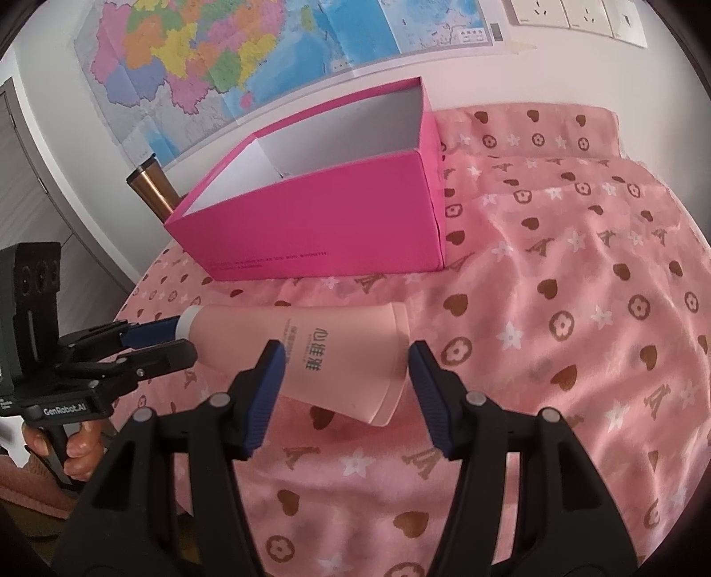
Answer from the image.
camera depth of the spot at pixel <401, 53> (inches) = 11
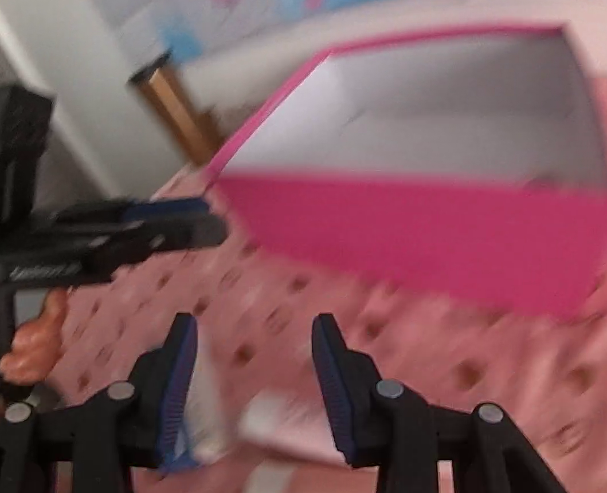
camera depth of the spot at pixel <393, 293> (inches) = 10
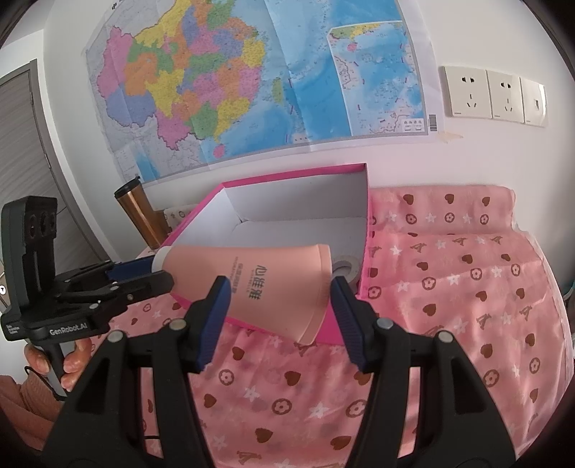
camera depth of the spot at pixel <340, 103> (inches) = 12
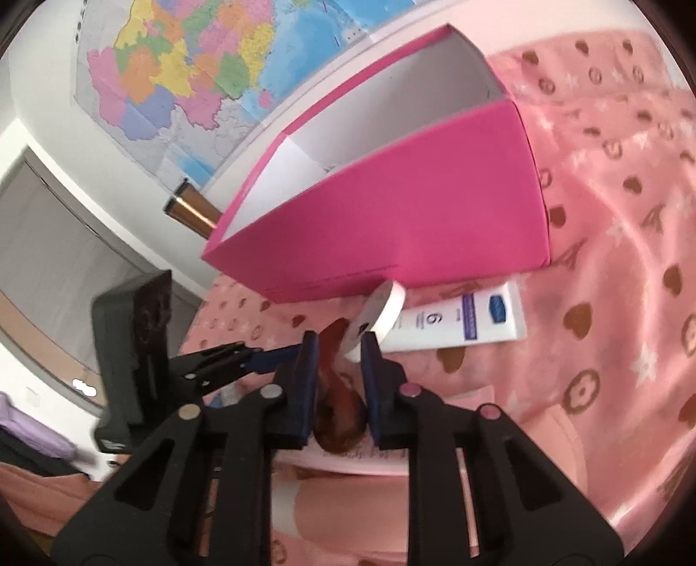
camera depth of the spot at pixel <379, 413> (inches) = 3
